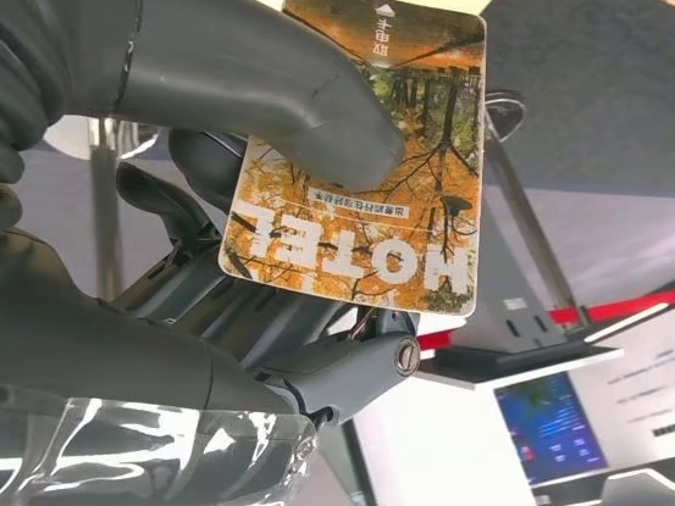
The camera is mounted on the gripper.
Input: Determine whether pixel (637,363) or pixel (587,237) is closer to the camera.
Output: Pixel (587,237)
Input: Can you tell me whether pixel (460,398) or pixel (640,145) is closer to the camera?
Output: Pixel (640,145)
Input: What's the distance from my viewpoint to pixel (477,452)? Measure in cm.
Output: 331 cm
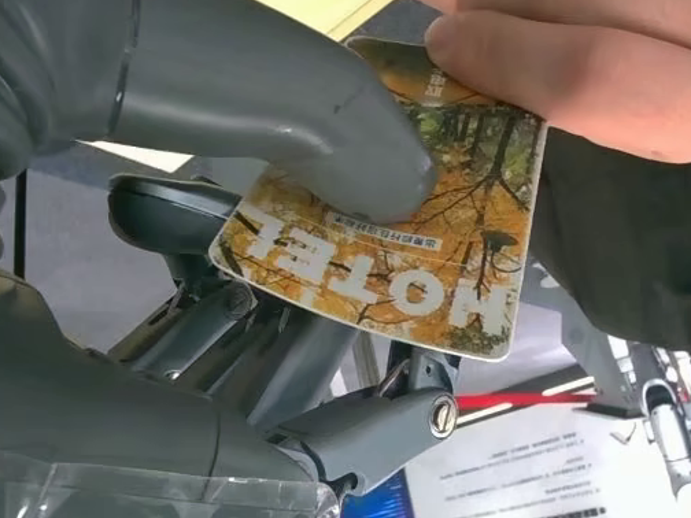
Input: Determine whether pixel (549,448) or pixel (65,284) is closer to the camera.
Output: Pixel (65,284)
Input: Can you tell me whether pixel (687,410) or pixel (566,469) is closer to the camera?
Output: Pixel (687,410)
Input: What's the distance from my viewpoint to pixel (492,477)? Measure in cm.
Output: 686 cm
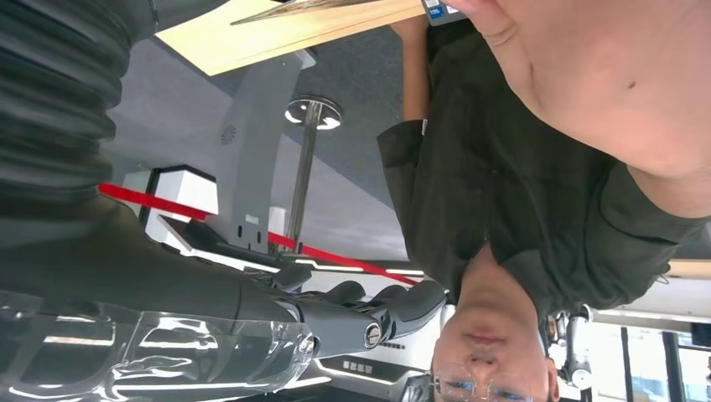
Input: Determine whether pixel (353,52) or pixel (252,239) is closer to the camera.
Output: Pixel (252,239)
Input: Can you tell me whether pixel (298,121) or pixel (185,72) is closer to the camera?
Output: Pixel (185,72)
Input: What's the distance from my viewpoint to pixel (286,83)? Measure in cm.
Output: 170 cm
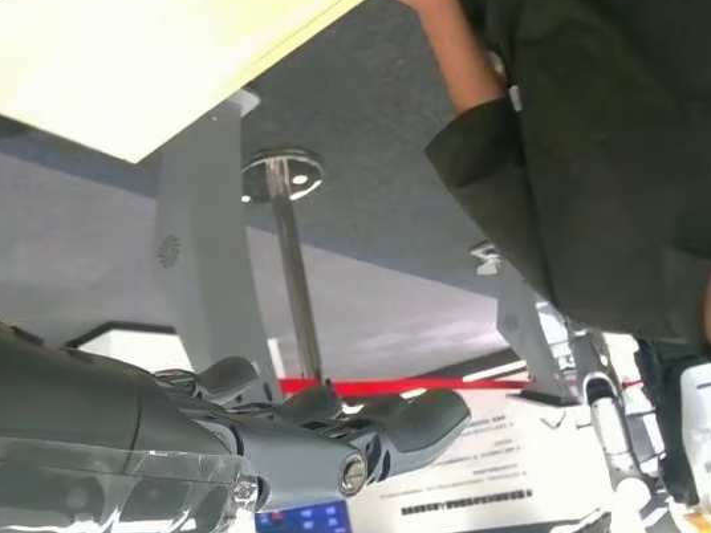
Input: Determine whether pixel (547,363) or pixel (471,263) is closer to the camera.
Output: Pixel (547,363)
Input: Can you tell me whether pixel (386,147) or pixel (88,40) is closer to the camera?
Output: Pixel (88,40)
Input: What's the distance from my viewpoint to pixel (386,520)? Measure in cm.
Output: 717 cm
